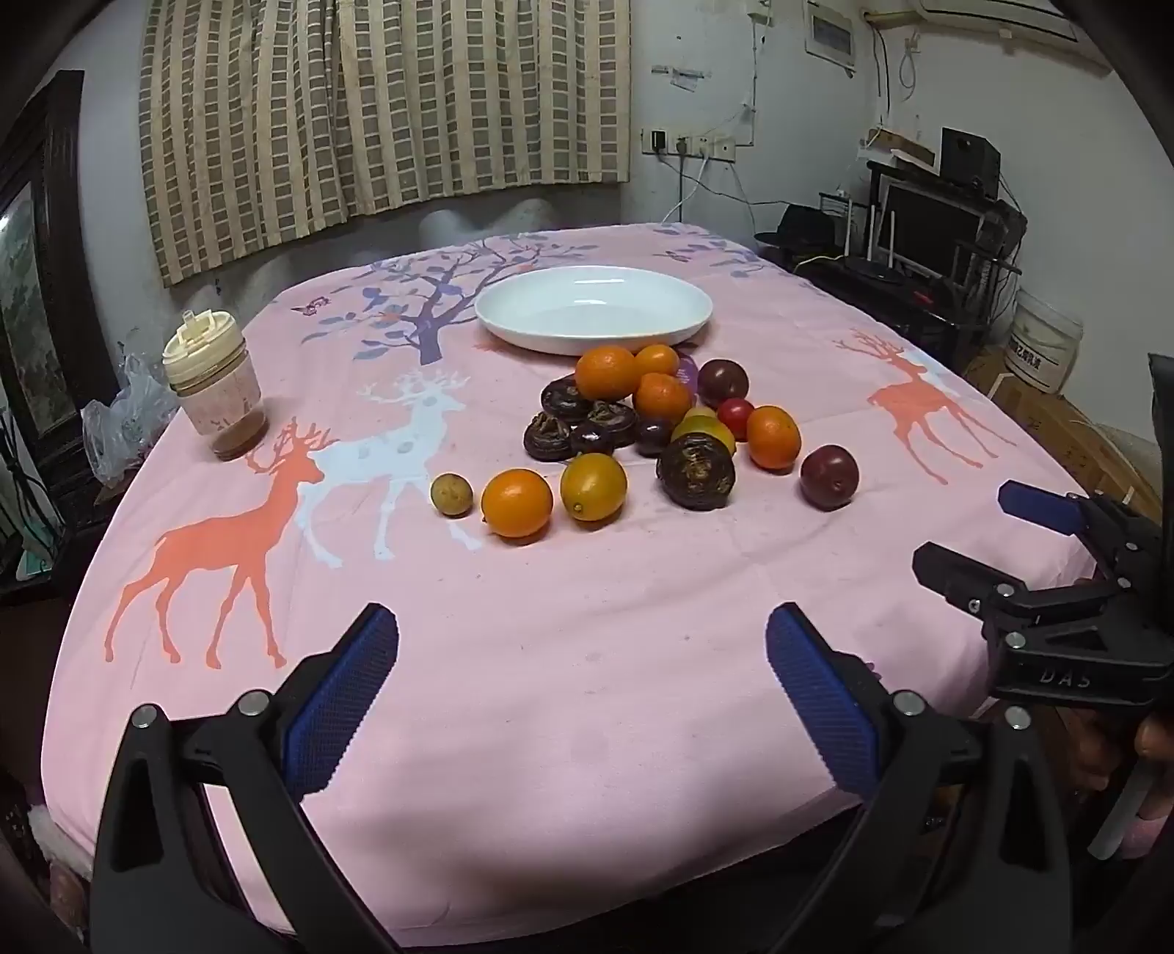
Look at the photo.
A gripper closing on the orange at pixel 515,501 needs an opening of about 1.5 inches.
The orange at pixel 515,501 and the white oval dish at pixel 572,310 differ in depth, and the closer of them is the orange.
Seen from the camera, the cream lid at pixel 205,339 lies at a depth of 10.3 inches.
